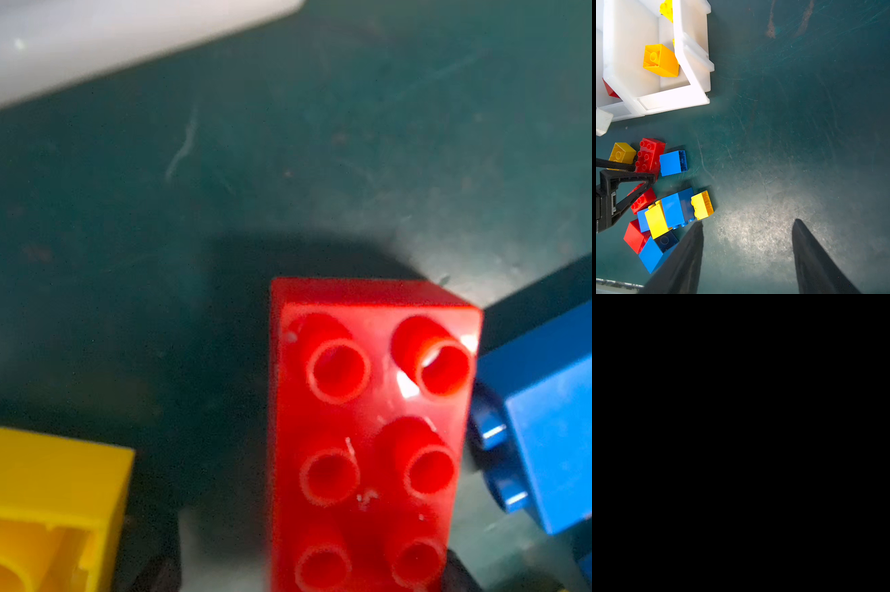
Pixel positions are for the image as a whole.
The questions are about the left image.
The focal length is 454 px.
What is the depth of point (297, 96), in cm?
7.7
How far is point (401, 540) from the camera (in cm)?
7.2
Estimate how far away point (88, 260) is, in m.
0.080
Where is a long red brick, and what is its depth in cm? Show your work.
Location: (368, 467)
Edges: (269, 476), (458, 478)
Apparent size = √((458 − 269)² + (478 − 476)²) = 189 px
Actual size ≈ 3.0 cm
Depth = focal length × actual size ÷ apparent size = 454 × 3.0 ÷ 189 = 7.2 cm
